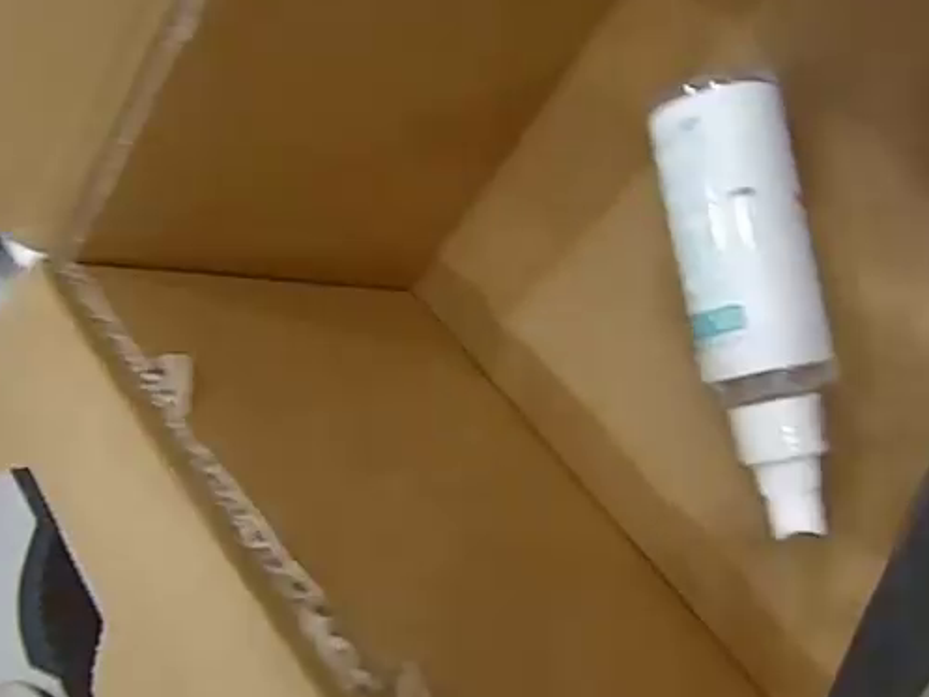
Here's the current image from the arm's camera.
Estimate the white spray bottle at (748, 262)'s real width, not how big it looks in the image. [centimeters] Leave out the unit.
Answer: 3.9
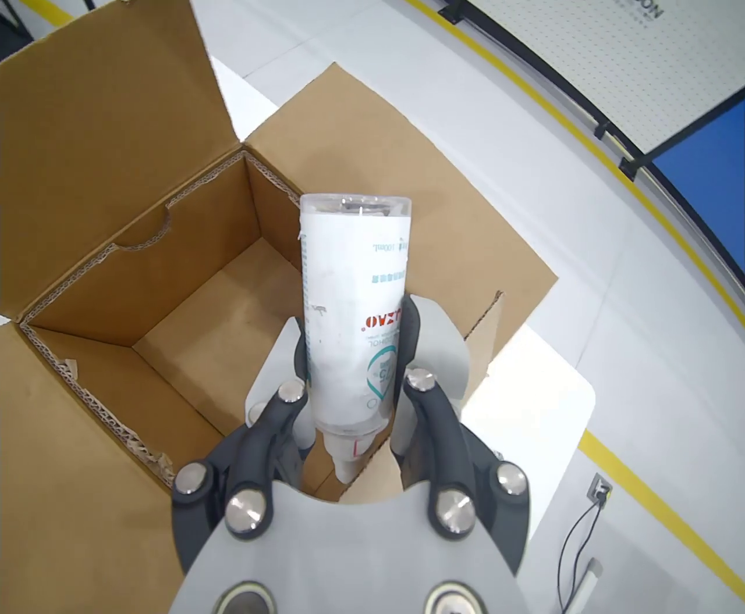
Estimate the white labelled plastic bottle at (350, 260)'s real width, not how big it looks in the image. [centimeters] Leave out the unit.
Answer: 3.6
